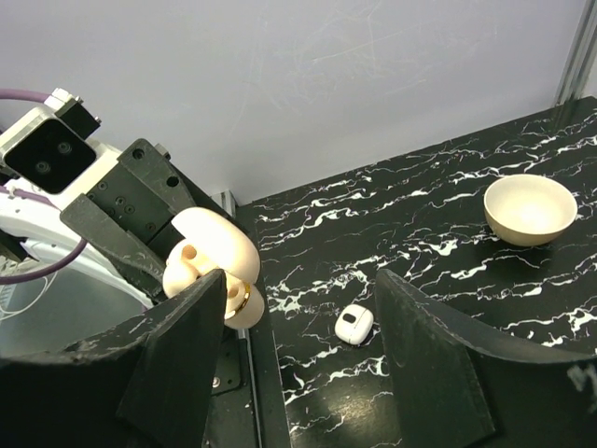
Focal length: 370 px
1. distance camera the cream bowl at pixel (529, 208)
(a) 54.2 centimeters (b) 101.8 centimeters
a
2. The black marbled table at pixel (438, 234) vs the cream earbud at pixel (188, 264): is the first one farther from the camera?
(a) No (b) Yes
b
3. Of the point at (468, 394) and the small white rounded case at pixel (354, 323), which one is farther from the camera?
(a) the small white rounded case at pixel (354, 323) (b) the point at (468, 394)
a
